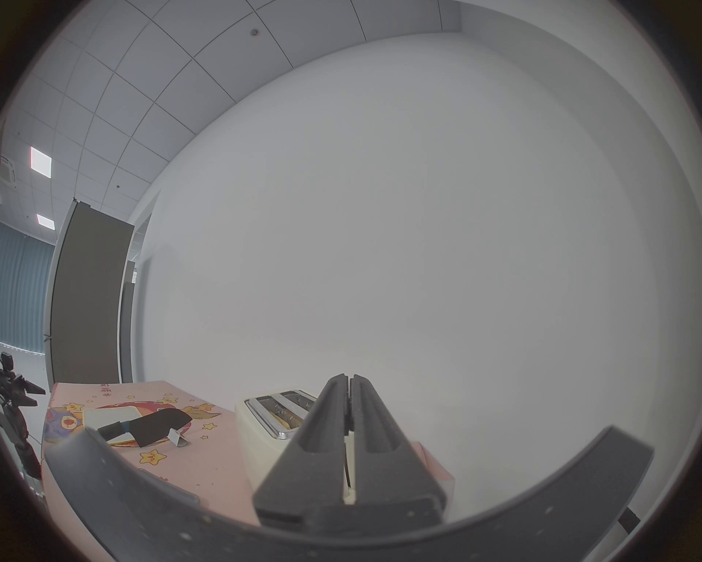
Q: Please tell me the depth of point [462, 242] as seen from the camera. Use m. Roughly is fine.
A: Approximately 0.37m
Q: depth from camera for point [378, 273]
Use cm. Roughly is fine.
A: Approximately 42cm
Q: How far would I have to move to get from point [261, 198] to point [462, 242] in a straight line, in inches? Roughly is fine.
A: Approximately 26in
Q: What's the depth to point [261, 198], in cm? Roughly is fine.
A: Approximately 62cm
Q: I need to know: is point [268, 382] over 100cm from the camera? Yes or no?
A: No
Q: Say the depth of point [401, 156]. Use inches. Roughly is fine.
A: Approximately 18in
